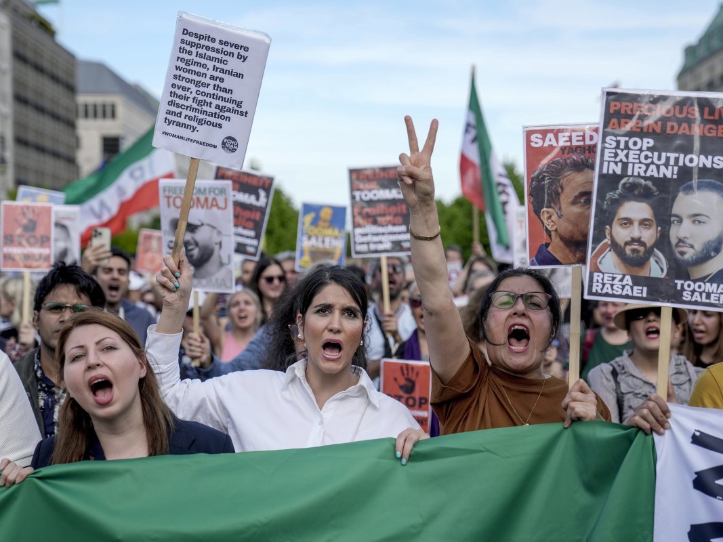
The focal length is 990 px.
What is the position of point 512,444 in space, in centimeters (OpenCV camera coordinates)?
(53, 61, 347)

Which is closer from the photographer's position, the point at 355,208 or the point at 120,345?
the point at 120,345

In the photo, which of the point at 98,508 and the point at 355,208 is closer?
the point at 98,508

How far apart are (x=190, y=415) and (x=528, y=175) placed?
1.65 meters

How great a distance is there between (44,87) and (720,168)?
3054 inches

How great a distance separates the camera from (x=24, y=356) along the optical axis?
4913 millimetres

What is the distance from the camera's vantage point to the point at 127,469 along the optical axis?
3.37 m

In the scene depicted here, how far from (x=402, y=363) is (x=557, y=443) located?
2.57m

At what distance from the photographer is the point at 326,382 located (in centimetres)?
371

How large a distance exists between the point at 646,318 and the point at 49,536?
3262 millimetres

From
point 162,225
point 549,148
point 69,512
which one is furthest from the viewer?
point 162,225

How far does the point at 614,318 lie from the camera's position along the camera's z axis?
5.44 meters

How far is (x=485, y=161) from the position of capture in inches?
442

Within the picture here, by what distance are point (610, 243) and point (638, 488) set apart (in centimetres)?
88

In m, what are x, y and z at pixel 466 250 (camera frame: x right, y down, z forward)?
(6.31, -1.24, 59.36)

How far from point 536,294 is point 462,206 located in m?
56.0

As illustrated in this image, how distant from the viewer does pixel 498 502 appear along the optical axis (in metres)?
3.39

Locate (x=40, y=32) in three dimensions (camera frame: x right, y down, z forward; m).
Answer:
(-24.12, -17.93, 74.77)

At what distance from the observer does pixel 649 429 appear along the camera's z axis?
335cm

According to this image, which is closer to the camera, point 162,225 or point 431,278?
point 431,278

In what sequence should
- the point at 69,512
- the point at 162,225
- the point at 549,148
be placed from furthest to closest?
the point at 162,225, the point at 549,148, the point at 69,512

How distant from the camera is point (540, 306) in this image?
151 inches

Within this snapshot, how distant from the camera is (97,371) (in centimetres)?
332
